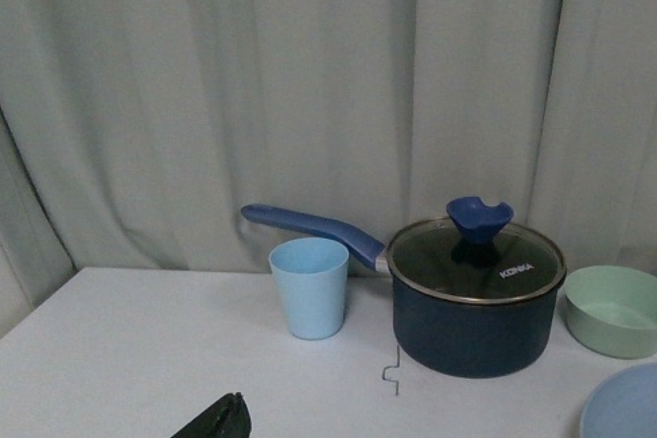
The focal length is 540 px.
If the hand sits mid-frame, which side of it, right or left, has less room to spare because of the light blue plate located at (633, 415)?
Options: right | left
right
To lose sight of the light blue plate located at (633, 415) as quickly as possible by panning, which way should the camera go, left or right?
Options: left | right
left
